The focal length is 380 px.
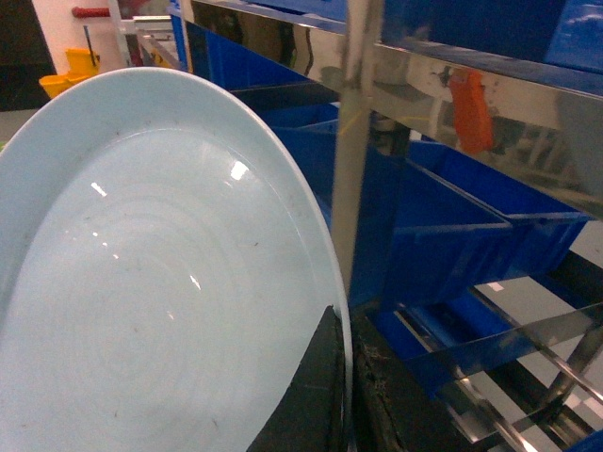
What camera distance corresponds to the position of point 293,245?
10.4 cm

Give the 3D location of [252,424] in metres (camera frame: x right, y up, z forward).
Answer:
(-0.016, -0.055, 0.109)

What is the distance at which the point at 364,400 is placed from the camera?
0.077 meters

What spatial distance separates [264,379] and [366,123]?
0.194 metres

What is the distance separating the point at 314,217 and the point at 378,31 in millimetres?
182

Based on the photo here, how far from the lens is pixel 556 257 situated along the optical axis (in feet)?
2.925

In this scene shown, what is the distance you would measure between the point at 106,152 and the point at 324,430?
0.439ft

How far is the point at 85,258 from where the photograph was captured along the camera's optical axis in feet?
0.482

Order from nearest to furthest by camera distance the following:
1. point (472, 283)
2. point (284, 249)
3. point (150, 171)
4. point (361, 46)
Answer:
point (284, 249) → point (150, 171) → point (361, 46) → point (472, 283)

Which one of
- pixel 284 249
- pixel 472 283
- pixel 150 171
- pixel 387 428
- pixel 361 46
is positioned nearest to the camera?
pixel 387 428

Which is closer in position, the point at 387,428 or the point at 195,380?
the point at 387,428

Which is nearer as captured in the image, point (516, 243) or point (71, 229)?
point (71, 229)

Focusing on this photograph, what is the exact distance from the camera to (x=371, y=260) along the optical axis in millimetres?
319

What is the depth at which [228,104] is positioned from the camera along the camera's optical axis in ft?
0.365

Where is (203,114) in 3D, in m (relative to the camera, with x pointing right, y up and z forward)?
(-0.034, 0.039, 0.123)

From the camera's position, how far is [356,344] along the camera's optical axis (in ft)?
0.272

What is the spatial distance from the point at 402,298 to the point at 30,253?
577 mm

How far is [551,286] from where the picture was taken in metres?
0.896

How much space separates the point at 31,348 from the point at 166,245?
0.073m

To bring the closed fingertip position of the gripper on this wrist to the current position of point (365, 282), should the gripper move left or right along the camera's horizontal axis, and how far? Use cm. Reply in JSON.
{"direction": "right", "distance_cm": 4.1}

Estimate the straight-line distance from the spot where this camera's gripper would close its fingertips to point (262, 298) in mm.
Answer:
26

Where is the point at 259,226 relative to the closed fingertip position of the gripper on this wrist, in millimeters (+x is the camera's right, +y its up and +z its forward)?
(-24, 25, 16)

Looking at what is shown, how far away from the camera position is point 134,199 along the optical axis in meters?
0.141

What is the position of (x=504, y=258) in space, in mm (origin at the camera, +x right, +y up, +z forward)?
(404, -52, 772)

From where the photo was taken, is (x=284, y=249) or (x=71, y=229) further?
(x=71, y=229)

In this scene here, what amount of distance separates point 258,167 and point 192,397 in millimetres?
76

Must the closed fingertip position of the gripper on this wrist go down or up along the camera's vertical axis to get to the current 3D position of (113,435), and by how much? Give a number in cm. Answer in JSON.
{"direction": "down", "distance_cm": 4.7}
